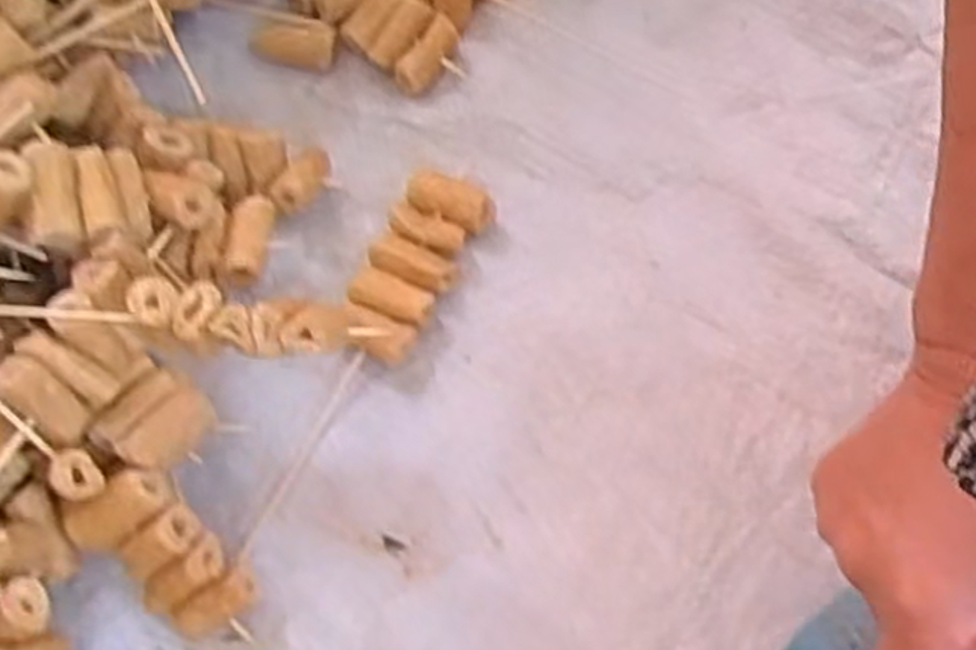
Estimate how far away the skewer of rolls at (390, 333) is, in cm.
49.1
